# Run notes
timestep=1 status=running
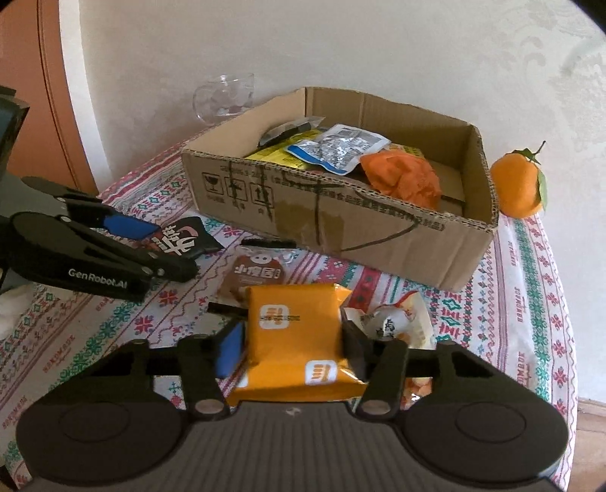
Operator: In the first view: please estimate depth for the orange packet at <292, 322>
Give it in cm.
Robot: 15.1
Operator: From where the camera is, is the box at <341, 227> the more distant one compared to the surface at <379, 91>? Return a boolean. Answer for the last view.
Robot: false
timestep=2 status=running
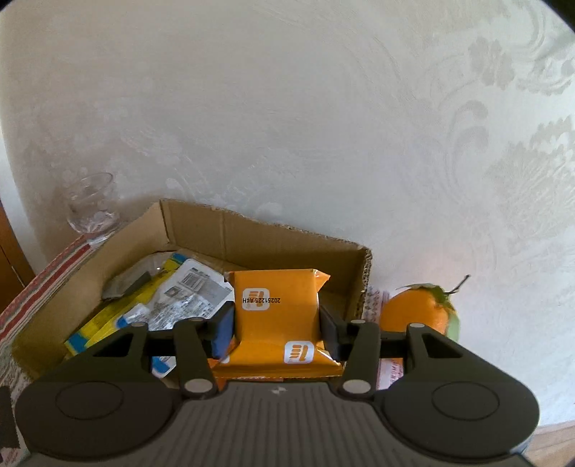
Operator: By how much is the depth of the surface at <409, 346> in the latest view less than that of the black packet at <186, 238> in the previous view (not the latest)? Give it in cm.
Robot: 14.2
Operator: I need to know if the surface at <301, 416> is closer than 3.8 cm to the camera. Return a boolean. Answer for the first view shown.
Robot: false
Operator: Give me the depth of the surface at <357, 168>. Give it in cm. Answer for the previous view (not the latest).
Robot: 27.4
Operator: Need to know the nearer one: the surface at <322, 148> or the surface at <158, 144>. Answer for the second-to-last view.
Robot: surface at <322, 148>
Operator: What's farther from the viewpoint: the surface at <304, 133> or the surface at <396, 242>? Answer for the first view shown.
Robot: surface at <304, 133>
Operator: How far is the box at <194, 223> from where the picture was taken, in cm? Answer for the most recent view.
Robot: 30.0
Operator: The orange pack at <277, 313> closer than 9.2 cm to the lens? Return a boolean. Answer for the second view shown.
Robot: false
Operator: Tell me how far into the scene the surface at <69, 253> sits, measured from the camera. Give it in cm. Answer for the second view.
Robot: 32.5
